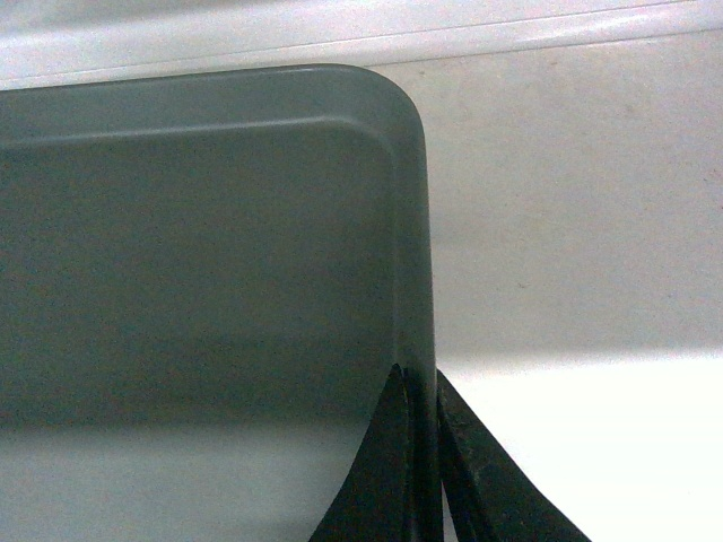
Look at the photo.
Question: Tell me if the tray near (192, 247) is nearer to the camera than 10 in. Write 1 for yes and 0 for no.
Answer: 1

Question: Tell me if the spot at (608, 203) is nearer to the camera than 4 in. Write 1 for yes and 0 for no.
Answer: 0

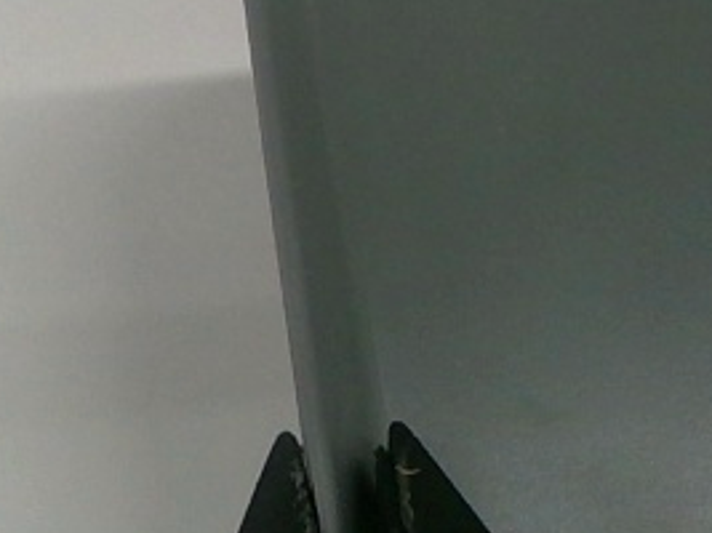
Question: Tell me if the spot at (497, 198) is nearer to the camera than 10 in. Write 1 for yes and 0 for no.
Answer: 1

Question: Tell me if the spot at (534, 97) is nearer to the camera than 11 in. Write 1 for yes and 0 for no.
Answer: 1

